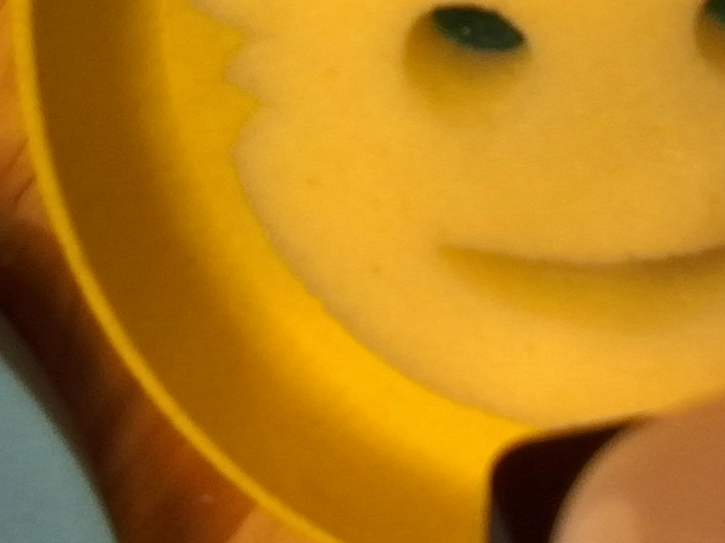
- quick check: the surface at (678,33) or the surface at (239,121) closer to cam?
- the surface at (678,33)
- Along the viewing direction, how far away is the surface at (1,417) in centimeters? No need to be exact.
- 25 cm
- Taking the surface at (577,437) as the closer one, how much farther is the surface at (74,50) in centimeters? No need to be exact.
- 8 cm
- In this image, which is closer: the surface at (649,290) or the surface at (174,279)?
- the surface at (649,290)
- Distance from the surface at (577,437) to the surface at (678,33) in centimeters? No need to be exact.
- 7 cm
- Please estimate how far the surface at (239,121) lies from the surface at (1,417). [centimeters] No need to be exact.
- 8 cm
